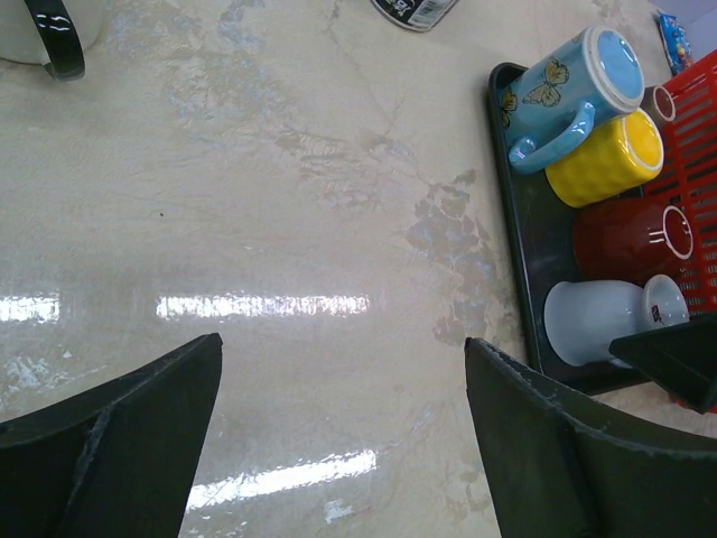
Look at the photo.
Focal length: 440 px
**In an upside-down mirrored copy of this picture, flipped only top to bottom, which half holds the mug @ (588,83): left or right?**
right

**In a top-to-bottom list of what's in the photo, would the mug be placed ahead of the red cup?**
yes

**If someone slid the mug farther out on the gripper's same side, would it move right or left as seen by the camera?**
right

